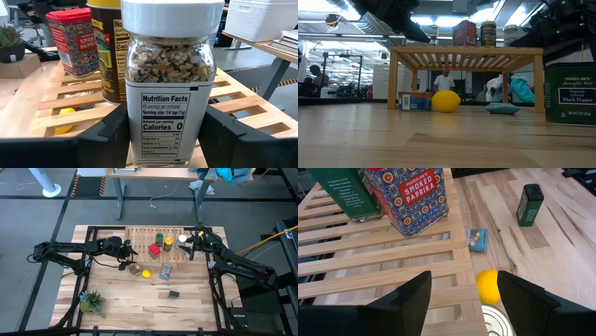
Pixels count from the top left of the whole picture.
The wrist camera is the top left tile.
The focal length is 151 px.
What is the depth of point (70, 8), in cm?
32.7
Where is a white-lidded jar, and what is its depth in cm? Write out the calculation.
Location: (170, 79)
Opposite edges: (126, 84), (212, 84)
Span in pixels = 212 - 126 = 86 px
Actual span ≈ 4.0 cm
Depth = focal length × actual span / span in pixels = 151 × 4.0 / 86 = 7.0 cm
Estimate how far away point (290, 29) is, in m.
0.918
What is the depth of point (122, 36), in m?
0.125
